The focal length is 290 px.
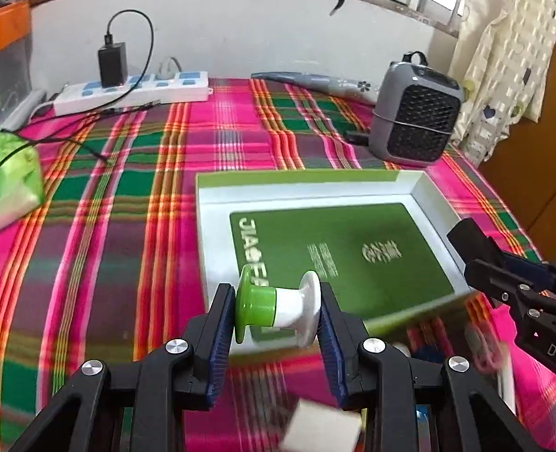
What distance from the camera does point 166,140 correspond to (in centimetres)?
29.8

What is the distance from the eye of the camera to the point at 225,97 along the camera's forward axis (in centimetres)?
40.7

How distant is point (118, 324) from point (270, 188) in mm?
166

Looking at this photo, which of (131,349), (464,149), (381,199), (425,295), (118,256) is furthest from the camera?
(464,149)

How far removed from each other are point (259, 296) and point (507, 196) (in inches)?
44.98

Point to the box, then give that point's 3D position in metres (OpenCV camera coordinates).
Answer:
[300, 191], at (0.021, -0.031, 0.260)

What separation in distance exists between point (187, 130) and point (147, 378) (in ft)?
1.038

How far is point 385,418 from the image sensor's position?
0.164 ft

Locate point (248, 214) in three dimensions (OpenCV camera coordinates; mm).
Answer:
(-25, -10, 246)

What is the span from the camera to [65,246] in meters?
0.192

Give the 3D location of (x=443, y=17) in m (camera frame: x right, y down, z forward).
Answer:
(0.486, -0.597, 0.562)

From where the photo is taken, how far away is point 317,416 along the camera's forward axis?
132mm

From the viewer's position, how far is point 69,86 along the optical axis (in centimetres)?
34.4

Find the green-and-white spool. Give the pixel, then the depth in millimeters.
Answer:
[278, 310], 105 millimeters

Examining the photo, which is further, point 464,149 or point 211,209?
point 464,149

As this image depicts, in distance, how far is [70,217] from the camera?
21.2cm

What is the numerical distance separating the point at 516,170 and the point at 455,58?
535mm

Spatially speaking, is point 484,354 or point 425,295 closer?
point 484,354

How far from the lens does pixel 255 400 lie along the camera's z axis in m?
0.150
